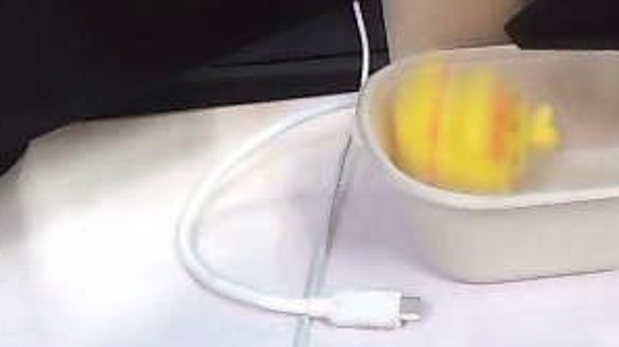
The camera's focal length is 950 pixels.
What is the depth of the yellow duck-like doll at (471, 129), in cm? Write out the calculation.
Actual span ~ 6.6 cm
Edges: (391, 112), (554, 147)
Apparent span = sqrt((554 - 391)**2 + (147 - 112)**2) = 167 px
Depth = focal length * actual span / apparent span = 950 * 6.6 / 167 = 37.5 cm
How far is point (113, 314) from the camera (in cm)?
33.2
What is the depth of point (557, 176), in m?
0.392
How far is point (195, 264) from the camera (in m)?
0.351
